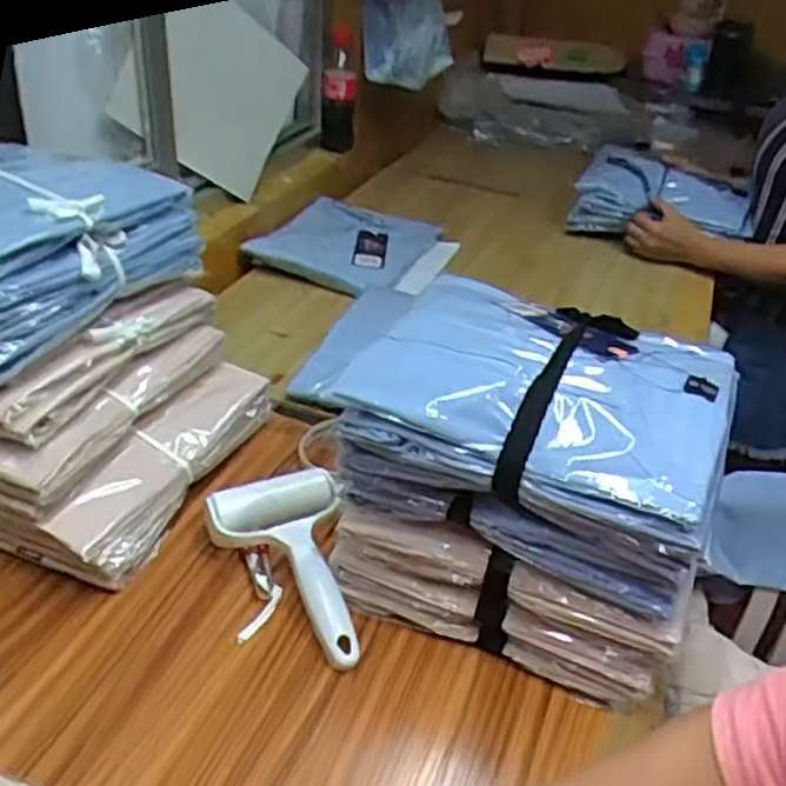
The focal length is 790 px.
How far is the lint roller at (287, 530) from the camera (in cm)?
63.9
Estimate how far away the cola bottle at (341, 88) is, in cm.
125.7
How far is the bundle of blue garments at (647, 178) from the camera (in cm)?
121.9
